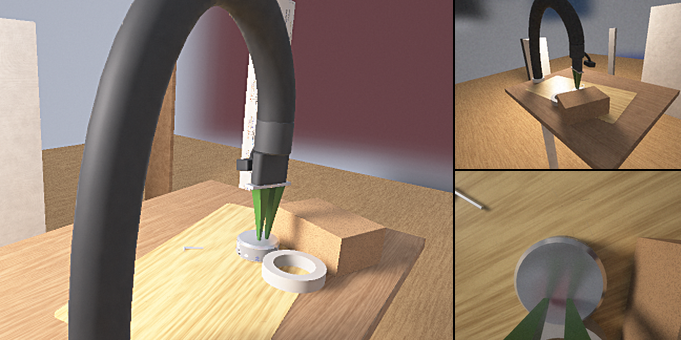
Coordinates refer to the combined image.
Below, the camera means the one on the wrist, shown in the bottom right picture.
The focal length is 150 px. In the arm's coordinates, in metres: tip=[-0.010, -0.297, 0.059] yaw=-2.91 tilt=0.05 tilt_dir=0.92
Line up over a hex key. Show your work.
Hex key: pixel (469, 200)
Spot straight below the gripper: (558, 299)
Offset right in the picture ≈ -0.096 m
Offset up in the picture ≈ 0.089 m
Picture right, in the arm's axes = (cos(yaw), sin(yaw)) = (cos(-2.91), sin(-2.91)) = (-0.973, -0.230)
Picture up, in the arm's axes = (-sin(yaw), cos(yaw)) = (0.230, -0.973)
Move = offset right * picture right + offset up * picture up = -0.096 * (-0.973, -0.230) + 0.089 * (0.230, -0.973) = (0.114, -0.065) m
New position = tip + move = (-0.010, -0.297) + (0.114, -0.065) = (0.104, -0.362) m
Length of the move = sqrt(0.114^2 + (-0.065)^2) = 0.131 m
Lined up before the move (within 0.02 m)? 0.131 >= 0.02, so no
